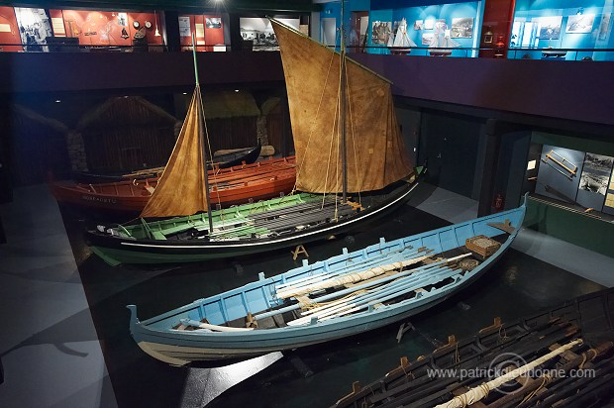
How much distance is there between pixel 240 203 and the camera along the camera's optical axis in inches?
531

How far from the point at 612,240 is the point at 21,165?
1886 centimetres

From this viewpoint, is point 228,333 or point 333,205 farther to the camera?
point 333,205

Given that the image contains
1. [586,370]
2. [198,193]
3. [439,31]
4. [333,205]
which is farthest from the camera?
[439,31]

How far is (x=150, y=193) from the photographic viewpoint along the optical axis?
42.1 feet

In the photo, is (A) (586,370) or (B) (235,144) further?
(B) (235,144)

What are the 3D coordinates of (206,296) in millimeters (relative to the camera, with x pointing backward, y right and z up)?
(-9641, -2216, -2041)

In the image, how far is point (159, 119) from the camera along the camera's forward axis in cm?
1770

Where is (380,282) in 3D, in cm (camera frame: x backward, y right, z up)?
(-841, 142, -151)

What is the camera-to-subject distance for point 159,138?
58.9ft

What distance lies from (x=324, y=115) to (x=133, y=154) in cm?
932

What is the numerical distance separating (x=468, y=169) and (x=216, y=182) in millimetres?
8733

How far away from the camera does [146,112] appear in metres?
17.4

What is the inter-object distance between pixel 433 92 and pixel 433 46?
4.08 metres

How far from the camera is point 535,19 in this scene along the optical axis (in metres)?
13.2

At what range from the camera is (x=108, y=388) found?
23.1 feet

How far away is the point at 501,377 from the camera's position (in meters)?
5.79

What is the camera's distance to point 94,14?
626 inches

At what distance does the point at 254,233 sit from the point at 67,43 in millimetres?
8634

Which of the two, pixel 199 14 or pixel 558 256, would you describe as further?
pixel 199 14

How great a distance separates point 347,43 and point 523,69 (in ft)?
34.3

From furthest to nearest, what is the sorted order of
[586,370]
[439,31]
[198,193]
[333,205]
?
[439,31], [333,205], [198,193], [586,370]

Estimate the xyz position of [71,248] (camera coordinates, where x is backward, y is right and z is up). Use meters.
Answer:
(-11.66, -6.27, -1.17)
